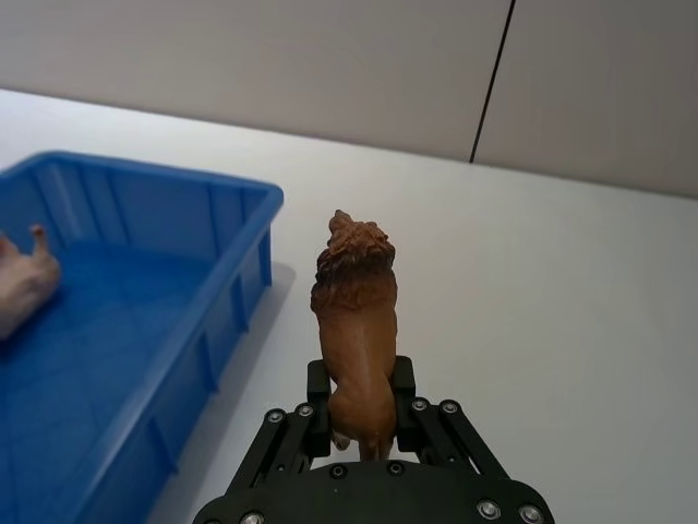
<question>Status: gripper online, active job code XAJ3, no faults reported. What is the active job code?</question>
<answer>The active job code is XAJ3.</answer>
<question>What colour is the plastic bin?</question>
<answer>Blue.</answer>
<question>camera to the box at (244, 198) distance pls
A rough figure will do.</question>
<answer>29 cm or so.</answer>
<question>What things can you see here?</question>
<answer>There is a brown toy lion in a black gripper, a blue bin with a pinkish toy animal in it, a white table and a pale wall behind.</answer>
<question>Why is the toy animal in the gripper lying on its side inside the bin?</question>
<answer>It isn't in the bin; the gripper is holding it outside, to the right of the bin.</answer>
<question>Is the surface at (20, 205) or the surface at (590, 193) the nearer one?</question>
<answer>Going with the surface at (20, 205).</answer>
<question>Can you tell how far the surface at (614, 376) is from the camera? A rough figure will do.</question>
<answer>I'd estimate 27 cm.</answer>
